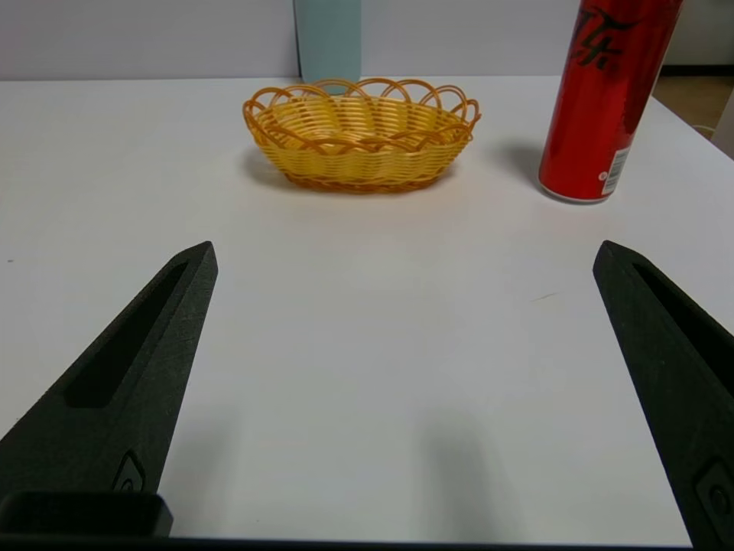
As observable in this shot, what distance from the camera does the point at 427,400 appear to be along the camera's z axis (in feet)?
0.75

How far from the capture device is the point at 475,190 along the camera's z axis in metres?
0.39

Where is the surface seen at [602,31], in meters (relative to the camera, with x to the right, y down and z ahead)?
(0.141, -0.146, 0.297)

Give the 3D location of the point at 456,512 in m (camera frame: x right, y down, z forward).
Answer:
(0.034, 0.090, 0.187)

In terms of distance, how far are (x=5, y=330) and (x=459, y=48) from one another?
0.54m

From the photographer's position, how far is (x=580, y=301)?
282mm

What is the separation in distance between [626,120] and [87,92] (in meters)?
0.57

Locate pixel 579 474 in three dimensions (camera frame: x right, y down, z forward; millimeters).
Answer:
(85, 80, 199)

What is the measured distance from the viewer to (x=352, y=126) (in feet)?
1.42

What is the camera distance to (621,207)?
0.37 metres

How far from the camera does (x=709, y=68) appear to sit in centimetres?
292.9

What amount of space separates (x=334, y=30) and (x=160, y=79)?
25.0 cm

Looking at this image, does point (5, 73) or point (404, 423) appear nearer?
point (404, 423)

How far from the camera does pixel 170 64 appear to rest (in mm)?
612

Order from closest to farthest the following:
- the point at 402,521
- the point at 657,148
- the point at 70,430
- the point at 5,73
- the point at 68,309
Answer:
the point at 70,430, the point at 402,521, the point at 68,309, the point at 657,148, the point at 5,73

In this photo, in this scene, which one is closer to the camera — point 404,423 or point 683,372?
point 683,372

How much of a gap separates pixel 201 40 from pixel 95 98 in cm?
14.1

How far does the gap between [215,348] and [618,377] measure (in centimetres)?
20.0

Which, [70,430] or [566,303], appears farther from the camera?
[566,303]

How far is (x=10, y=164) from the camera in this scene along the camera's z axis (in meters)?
0.44

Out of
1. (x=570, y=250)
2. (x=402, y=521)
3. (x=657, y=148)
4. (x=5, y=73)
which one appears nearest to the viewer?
(x=402, y=521)

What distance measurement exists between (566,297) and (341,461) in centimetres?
16.3

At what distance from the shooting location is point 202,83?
0.60 m
